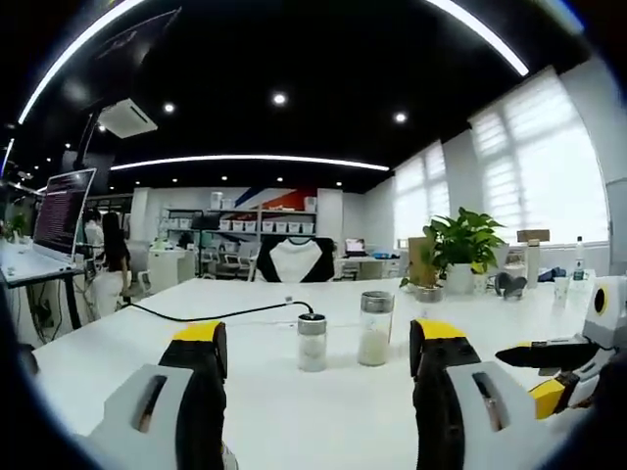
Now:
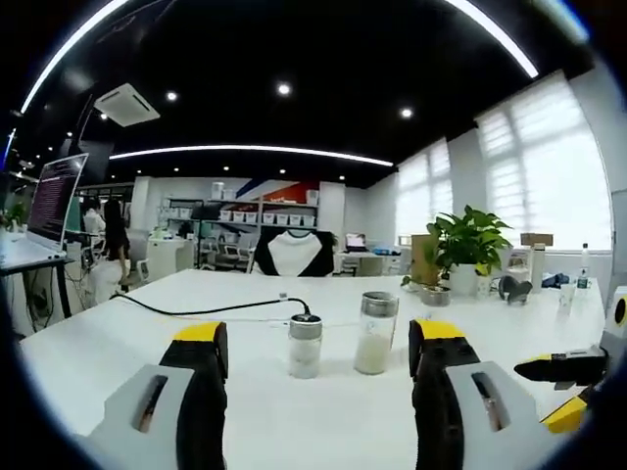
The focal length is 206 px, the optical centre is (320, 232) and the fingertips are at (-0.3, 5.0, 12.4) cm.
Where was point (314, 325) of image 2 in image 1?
[319, 323]
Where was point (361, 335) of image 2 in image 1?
[363, 332]
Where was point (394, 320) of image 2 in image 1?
[391, 315]
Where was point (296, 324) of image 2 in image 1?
[303, 322]
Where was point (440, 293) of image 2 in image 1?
[434, 290]
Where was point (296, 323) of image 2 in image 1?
[303, 321]
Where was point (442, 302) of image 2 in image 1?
[435, 298]
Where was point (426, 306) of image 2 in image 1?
[421, 304]
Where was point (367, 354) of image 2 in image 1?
[369, 349]
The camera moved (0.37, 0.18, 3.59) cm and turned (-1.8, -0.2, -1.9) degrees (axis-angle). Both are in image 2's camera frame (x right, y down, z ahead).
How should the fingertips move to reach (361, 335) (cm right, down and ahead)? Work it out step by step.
Same point in image 1: (363, 332)
Lens distortion: small
With the camera's turn undone = (363, 332) rotated by (1.8, 0.2, 1.9) degrees = (360, 326)
Disparity in y = 326 - 335 = -9 px, too small to triangulate
Depth by eye ~ 26.1 cm
Right of the camera ~ 5.9 cm
Down from the camera ~ 14.5 cm
From the fingertips = (right, down, depth) - fingertips = (5.9, 14.5, 26.1) - (-0.3, 5.0, 12.4) = (6.2, 9.5, 13.7) cm
Would the fingertips close on that exact spot? no
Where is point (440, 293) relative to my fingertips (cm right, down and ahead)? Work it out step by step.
Same point in image 1: (434, 290)
Lens distortion: too large to triangulate
Depth by eye ~ 28.3 cm
Right of the camera ~ 19.5 cm
Down from the camera ~ 9.8 cm
From the fingertips = (right, down, depth) - fingertips = (19.5, 9.8, 28.3) - (-0.3, 5.0, 12.4) = (19.8, 4.8, 15.9) cm
Would the fingertips close on that exact spot? no
